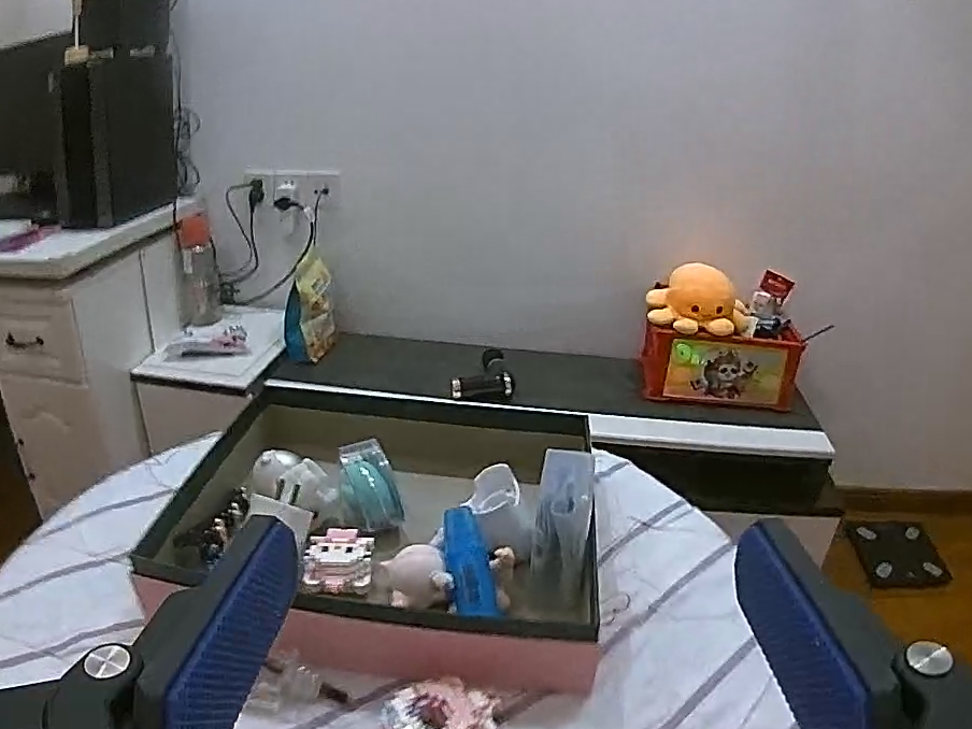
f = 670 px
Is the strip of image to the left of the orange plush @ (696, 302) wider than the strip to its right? Yes
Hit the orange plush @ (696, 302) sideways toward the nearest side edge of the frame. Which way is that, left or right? Right
